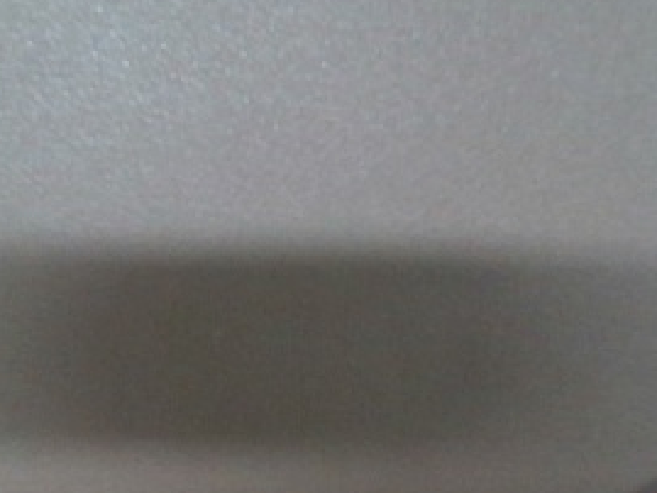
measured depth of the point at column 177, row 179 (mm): 140
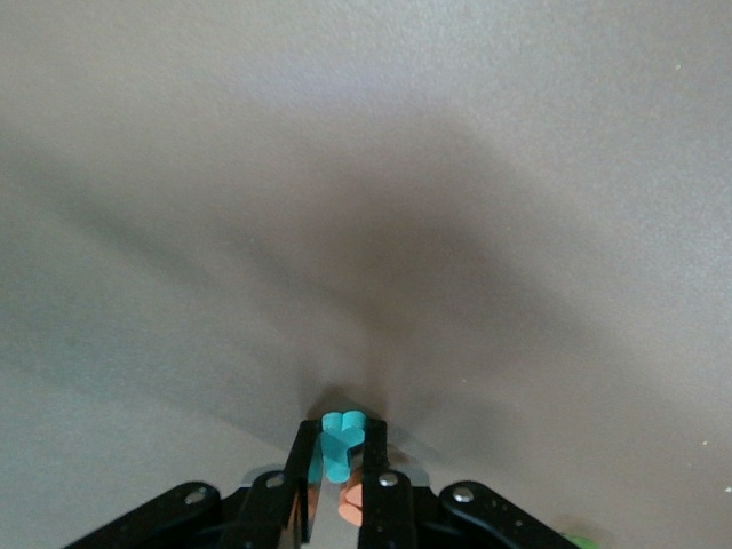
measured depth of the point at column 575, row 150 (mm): 119
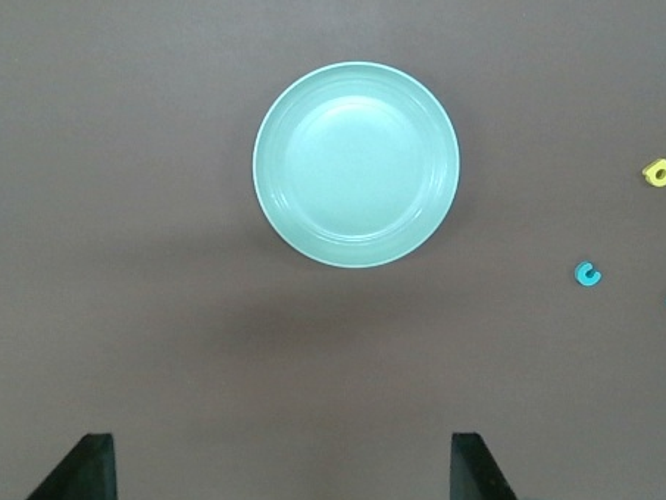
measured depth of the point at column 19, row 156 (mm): 549
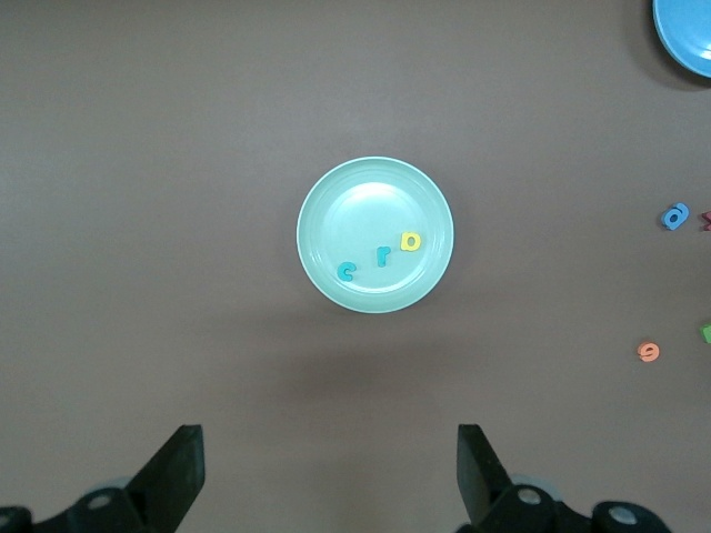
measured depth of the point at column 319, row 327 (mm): 583
